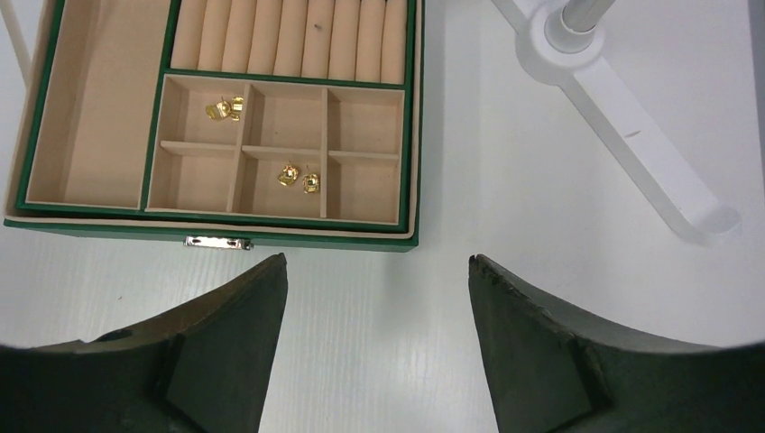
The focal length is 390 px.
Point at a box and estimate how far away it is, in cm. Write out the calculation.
Pixel: (133, 169)
Edge pixels: (23, 113), (419, 125)
Apparent size = sqrt((419 - 23)**2 + (125 - 113)**2) = 396 px
Actual size ~ 22.3 cm
Depth = focal length * actual size / apparent size = 390 * 22.3 / 396 = 22.0 cm
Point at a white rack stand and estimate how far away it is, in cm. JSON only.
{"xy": [558, 41], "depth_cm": 27.5}
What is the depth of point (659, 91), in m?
0.31
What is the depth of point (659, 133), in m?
0.28
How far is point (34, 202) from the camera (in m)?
0.21
